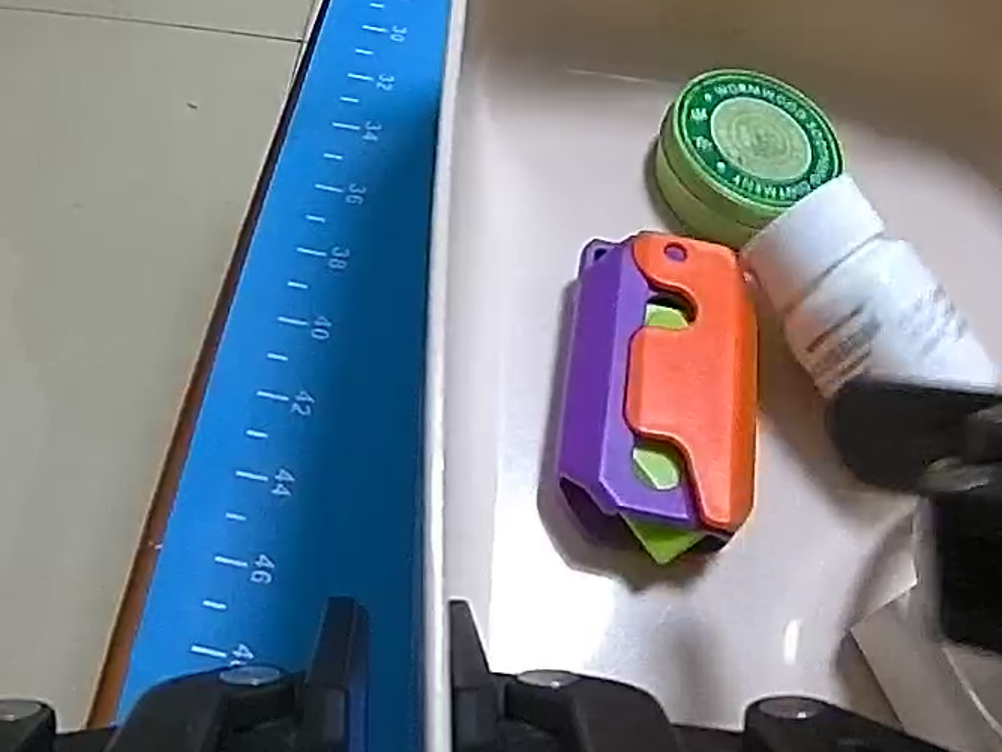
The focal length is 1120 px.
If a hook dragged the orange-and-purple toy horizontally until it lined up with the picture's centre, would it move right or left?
left
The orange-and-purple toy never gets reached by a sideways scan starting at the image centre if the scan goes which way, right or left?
left
